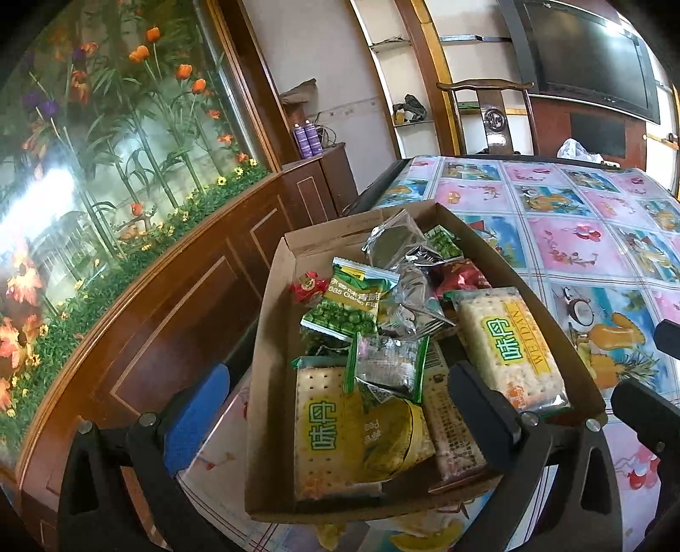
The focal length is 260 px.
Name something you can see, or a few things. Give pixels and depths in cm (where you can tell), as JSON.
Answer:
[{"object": "flower mural", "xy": [127, 169]}, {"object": "shallow cardboard box", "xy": [272, 297], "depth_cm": 24.2}]

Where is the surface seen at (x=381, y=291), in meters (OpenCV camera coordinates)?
(0.031, 0.004, 0.187)

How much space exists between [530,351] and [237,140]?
4.550ft

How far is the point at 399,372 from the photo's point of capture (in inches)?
5.49

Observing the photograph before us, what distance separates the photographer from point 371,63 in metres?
1.018

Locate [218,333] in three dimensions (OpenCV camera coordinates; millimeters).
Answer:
(-475, 186, 945)

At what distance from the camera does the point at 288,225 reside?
53.72 inches

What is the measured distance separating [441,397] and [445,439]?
0.087 feet

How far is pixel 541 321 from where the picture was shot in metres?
0.141

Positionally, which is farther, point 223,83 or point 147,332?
point 223,83

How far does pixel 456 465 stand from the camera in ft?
0.332

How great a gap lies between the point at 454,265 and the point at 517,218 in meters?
0.198

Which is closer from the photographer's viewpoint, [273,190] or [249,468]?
[249,468]

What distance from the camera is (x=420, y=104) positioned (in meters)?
1.202

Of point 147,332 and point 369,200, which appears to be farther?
point 147,332

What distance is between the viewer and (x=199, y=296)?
861mm

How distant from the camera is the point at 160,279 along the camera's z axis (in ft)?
2.337

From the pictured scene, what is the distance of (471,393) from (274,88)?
165.1 cm
